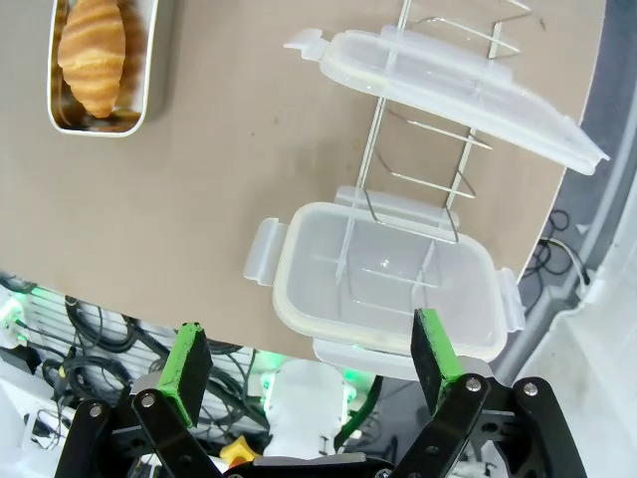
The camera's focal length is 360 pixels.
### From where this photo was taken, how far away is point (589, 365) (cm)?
113

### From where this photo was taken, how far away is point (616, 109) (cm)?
102

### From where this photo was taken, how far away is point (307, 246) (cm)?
29

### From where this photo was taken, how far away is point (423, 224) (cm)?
35

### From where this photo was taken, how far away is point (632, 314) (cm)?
100

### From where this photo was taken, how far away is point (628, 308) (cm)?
104

